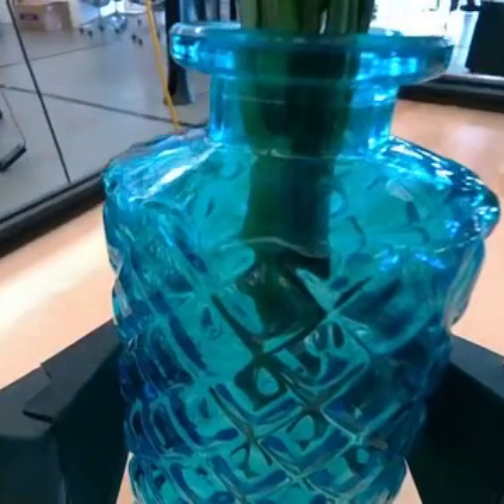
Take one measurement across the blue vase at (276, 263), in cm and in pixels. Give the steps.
Real size ≈ 5.6 cm
Edges: (111, 263), (480, 263)
Apparent size = 480 - 111 = 369 px
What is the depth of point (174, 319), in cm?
6.7
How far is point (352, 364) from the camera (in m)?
0.064
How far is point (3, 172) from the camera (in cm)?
236.8
